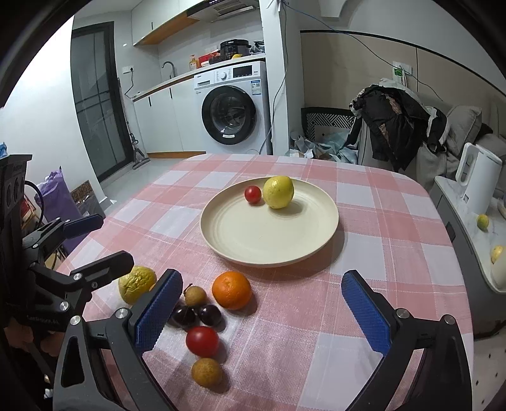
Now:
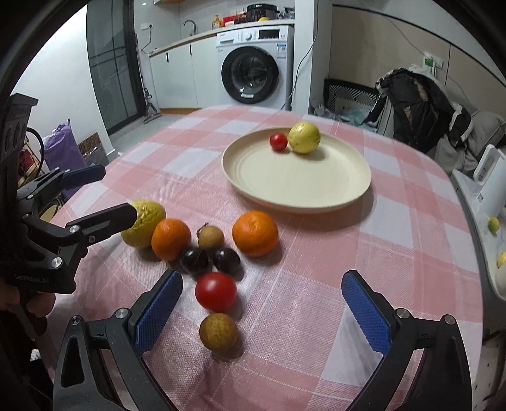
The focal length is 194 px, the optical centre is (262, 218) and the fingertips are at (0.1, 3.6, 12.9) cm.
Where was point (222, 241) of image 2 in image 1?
[204, 299]
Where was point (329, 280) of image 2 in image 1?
[300, 324]
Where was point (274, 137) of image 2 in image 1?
[249, 191]
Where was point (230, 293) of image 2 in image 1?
[214, 341]
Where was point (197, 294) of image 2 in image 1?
[188, 343]
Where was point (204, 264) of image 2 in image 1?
[192, 319]
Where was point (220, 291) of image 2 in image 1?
[206, 340]
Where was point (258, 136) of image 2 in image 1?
[234, 190]
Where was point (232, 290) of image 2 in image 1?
[216, 339]
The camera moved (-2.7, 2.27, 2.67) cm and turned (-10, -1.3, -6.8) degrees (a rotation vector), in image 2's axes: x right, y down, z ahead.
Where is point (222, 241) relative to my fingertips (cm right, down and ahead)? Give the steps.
Same point in image 1: (204, 299)
Lens distortion: too large to triangulate
Estimated depth ≈ 16.3 cm
Right of the camera = (x - centre x) × depth / focal length = (222 - 262) × 16.3 / 194 = -3.4 cm
Down from the camera = (y - centre y) × depth / focal length = (241 - 218) × 16.3 / 194 = 1.9 cm
From the fingertips = (right, down, depth) - fingertips = (-3.4, 1.9, 16.3) - (0.1, 3.6, 12.9) = (-3.5, -1.7, 3.4) cm
Is that point where the fingertips would close? no
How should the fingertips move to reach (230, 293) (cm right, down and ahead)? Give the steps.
Same point in image 1: (214, 341)
Lens distortion: too large to triangulate
Estimated depth ≈ 12.6 cm
Right of the camera ≈ -2.2 cm
Down from the camera ≈ 5.1 cm
From the fingertips = (right, down, depth) - fingertips = (-2.2, 5.1, 12.6) - (0.1, 3.6, 12.9) = (-2.3, 1.5, -0.3) cm
Is that point where the fingertips would close? maybe
